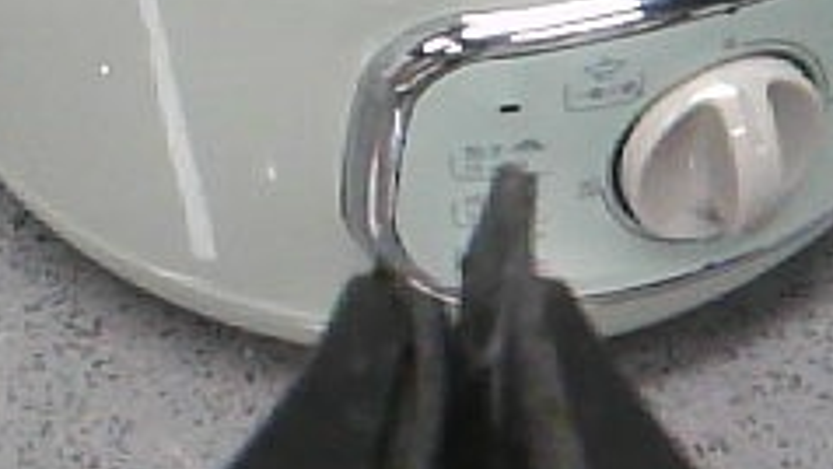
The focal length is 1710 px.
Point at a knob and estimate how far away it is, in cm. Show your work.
Position in the image: (726, 145)
Edge pixels: (629, 206), (820, 97)
Apparent size = √((820 - 629)² + (206 - 97)²) = 220 px
True size ≈ 3.8 cm
Distance from the camera = focal length · true size / apparent size = 1710 · 3.8 / 220 = 29.5 cm
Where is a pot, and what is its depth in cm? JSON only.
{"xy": [257, 75], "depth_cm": 28.7}
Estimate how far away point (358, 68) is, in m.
0.28
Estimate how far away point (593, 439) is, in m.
0.09
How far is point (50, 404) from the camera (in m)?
0.35
